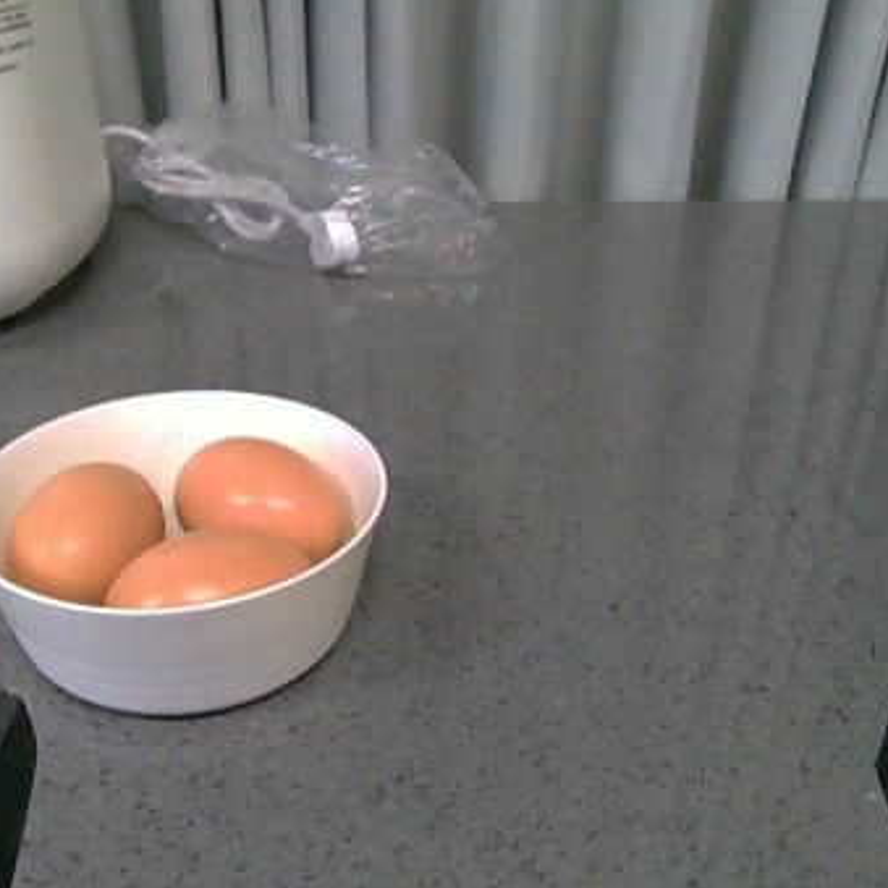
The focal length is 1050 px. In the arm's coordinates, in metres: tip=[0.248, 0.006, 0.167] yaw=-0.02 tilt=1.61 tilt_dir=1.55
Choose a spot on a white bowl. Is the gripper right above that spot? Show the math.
White bowl: at (197, 658)
Going straight down, the gripper lands: below the picture
Error right in the picture ≈ -0.049 m
Error up in the picture ≈ 0.128 m
Picture right, in the arm's axes = (cos(yaw), sin(yaw)) = (cos(-0.02), sin(-0.02)) = (1.000, -0.020)
Picture up, in the arm's axes = (-sin(yaw), cos(yaw)) = (0.020, 1.000)
Move = error right × picture right + error up × picture up = -0.049 × (1.000, -0.020) + 0.128 × (0.020, 1.000) = (-0.046, 0.129) m
Target = tip + move = (0.248, 0.006) + (-0.046, 0.129) = (0.202, 0.135) m
Distance to move = √((-0.046)² + 0.129²) = 0.137 m
Lined up (within 0.02 m)? 0.137 ≥ 0.02, so no
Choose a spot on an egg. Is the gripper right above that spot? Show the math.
Egg: at (260, 485)
Going straight down, the gripper lands: below the picture
Error right in the picture ≈ -0.037 m
Error up in the picture ≈ 0.192 m
Picture right, in the arm's axes = (cos(yaw), sin(yaw)) = (cos(-0.02), sin(-0.02)) = (1.000, -0.020)
Picture up, in the arm's axes = (-sin(yaw), cos(yaw)) = (0.020, 1.000)
Move = error right × picture right + error up × picture up = -0.037 × (1.000, -0.020) + 0.192 × (0.020, 1.000) = (-0.033, 0.193) m
Target = tip + move = (0.248, 0.006) + (-0.033, 0.193) = (0.215, 0.199) m
Distance to move = √((-0.033)² + 0.193²) = 0.196 m
Lined up (within 0.02 m)? 0.196 ≥ 0.02, so no
